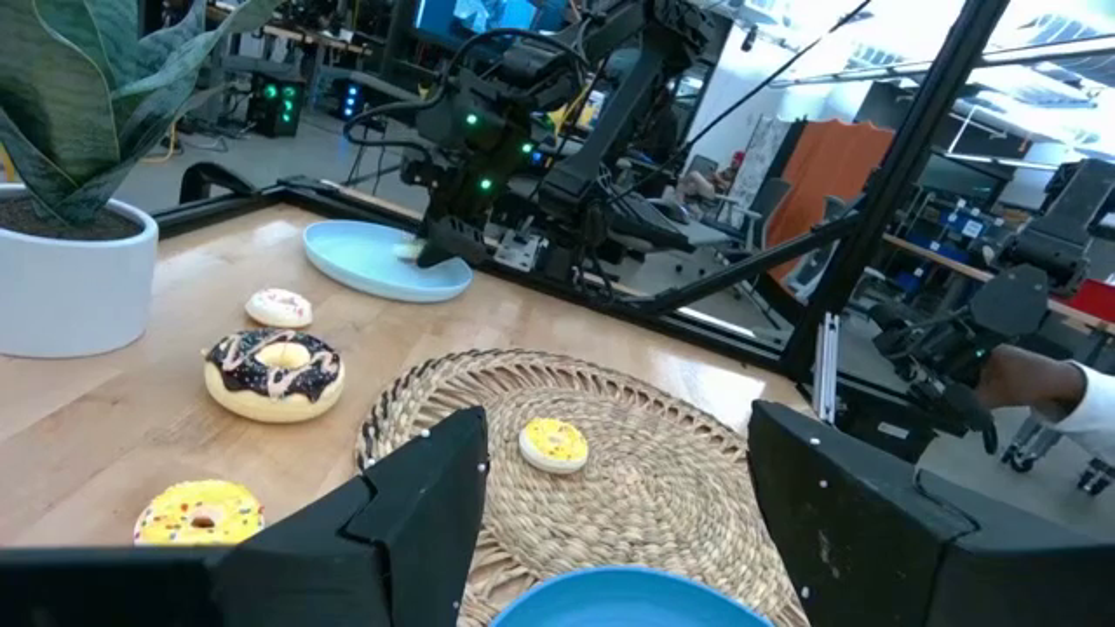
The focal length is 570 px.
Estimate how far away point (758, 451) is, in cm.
10.1
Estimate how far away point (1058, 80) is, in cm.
423.3
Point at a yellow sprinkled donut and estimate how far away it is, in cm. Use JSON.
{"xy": [206, 512], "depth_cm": 25.6}
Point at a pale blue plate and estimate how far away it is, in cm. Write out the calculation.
Position in the image: (351, 246)
Edges: (303, 238), (468, 285)
Size in the image = √((468 - 303)² + (285 - 238)²) = 172 px
True size ≈ 17.9 cm
Depth = focal length · true size / size in the image = 570 · 17.9 / 172 = 59.3 cm
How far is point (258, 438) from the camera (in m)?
0.34
